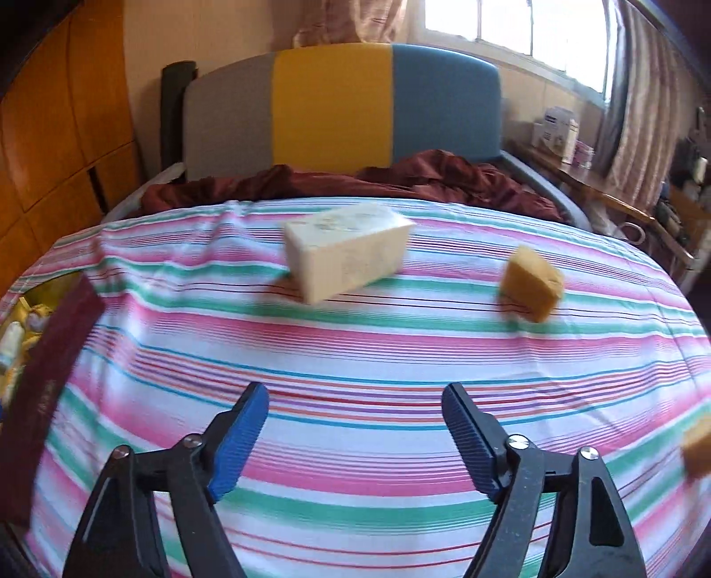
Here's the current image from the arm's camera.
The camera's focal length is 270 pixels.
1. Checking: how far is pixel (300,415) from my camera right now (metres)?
Maybe 0.144 metres.
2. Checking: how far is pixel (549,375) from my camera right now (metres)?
Maybe 0.160 metres.
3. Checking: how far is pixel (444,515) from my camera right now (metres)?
Maybe 0.103 metres.
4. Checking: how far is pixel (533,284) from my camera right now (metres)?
Maybe 0.191 metres.
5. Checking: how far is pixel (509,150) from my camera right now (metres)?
Maybe 0.892 metres.
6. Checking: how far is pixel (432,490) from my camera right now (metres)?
Maybe 0.113 metres.
